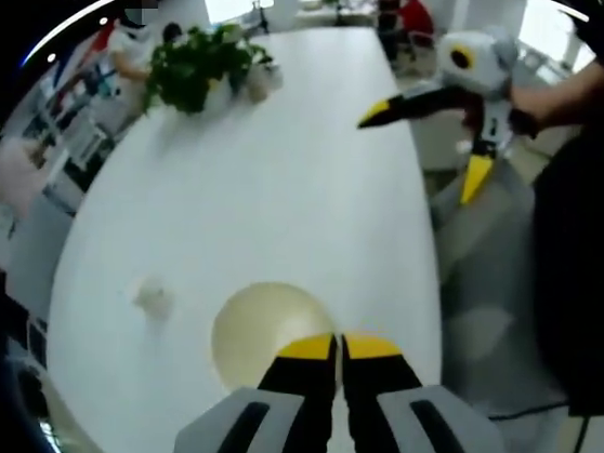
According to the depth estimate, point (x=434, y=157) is 837 mm from the camera.
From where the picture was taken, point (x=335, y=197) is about 398 mm away.
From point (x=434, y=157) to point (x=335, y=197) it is 712 mm.
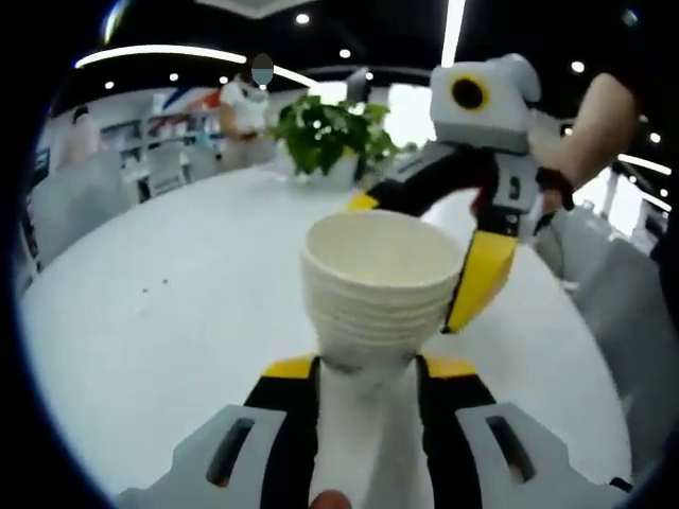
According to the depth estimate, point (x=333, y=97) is 4213 mm from the camera.
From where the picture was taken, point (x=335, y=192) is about 631 mm away.
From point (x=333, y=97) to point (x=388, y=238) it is 5617 mm.
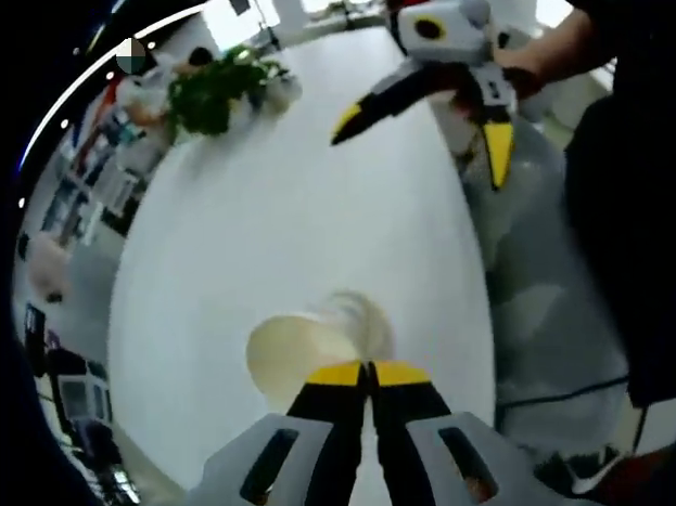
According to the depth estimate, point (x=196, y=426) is 297 mm from the camera.
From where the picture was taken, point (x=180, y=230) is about 526 mm away.
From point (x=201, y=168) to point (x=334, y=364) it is 778 mm.
